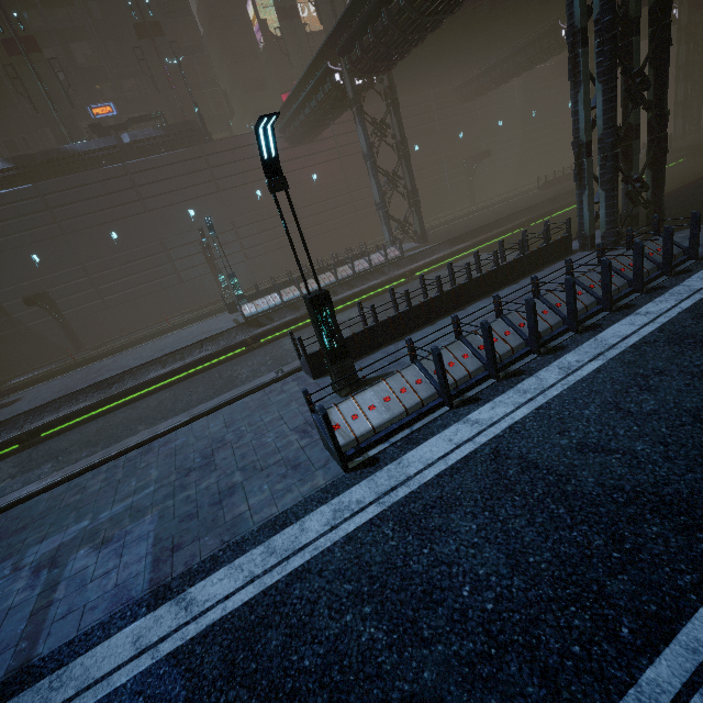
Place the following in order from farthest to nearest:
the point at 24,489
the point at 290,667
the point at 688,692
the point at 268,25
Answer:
the point at 268,25 > the point at 24,489 > the point at 290,667 > the point at 688,692

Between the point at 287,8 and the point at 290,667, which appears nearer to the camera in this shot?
the point at 290,667

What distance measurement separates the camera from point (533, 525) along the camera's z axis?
414cm

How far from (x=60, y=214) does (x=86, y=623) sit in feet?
102

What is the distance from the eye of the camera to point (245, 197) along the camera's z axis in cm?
3133

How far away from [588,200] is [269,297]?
15.4 metres

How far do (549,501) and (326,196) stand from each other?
114 feet

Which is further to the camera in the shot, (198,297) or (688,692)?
(198,297)

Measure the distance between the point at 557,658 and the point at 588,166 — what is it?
44.8ft

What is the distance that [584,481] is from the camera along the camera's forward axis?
4.46m

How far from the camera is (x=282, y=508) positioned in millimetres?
5625

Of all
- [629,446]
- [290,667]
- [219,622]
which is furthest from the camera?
[629,446]

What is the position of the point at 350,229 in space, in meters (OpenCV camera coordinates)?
(-0.06, -12.60, 36.16)

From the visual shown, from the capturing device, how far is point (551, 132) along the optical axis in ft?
146

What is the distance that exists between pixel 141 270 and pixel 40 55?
56.8 ft

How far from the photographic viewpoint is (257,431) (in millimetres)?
8078

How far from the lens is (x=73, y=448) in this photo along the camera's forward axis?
43.5 feet

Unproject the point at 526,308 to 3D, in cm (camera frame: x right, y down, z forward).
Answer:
(354, -88, 711)

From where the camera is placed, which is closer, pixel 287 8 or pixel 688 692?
pixel 688 692

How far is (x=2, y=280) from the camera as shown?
25.7 meters

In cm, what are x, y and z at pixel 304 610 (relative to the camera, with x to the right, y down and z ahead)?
(-54, 298, 405)

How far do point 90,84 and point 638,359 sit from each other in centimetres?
4785

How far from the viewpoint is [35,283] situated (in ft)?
86.5
